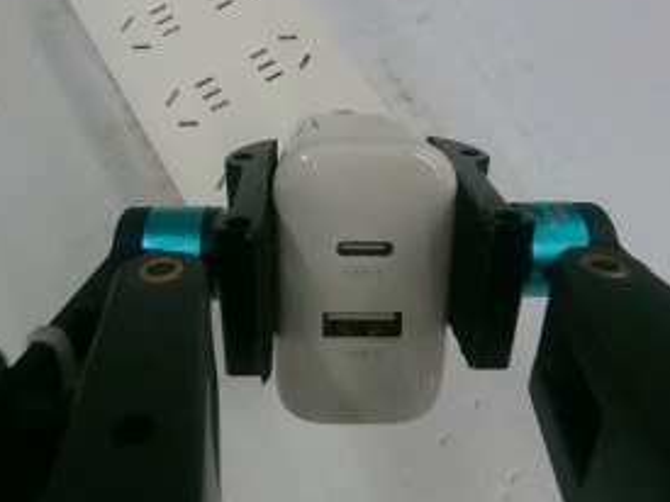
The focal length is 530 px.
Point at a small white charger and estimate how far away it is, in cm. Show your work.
Pixel: (364, 183)
Opposite edges: (281, 269), (449, 269)
Apparent span = 449 - 281 = 168 px
Physical span: about 3.1 cm
Depth = focal length * physical span / apparent span = 530 * 3.1 / 168 = 9.8 cm
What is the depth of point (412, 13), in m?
0.26
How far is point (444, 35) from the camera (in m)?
0.26
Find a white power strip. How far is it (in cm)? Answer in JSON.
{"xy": [227, 62], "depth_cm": 21.6}
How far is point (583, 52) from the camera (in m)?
0.25
